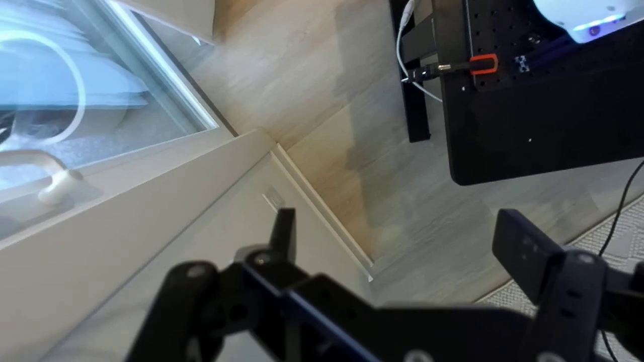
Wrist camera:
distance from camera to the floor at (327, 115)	133 cm.
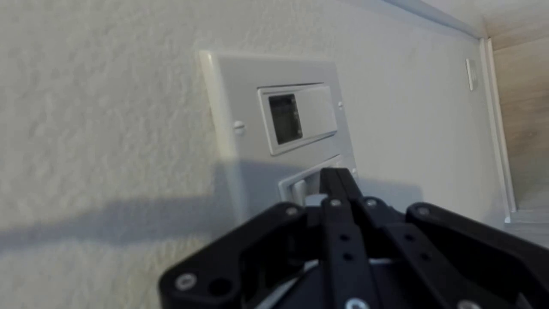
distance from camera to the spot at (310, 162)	17 cm.
